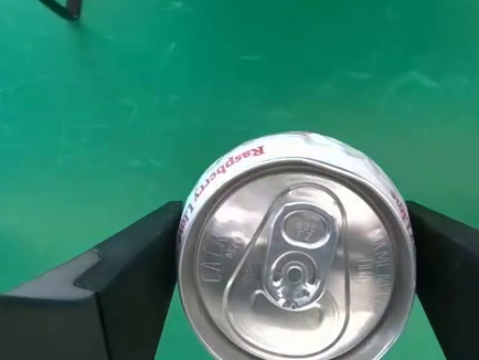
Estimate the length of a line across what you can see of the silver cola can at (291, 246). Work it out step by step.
Real size: about 5.7 cm
Opposite edges: (179, 246), (413, 246)
Apparent size = 413 - 179 = 234 px
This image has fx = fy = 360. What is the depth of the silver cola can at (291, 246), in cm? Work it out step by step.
Distance = focal length * real size / apparent size = 360 * 5.7 / 234 = 8.8 cm
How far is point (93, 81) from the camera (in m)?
0.276
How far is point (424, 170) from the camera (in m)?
0.259
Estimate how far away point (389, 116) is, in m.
0.263
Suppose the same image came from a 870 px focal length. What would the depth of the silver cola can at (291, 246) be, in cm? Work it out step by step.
Distance = focal length * real size / apparent size = 870 * 5.7 / 234 = 21.2 cm
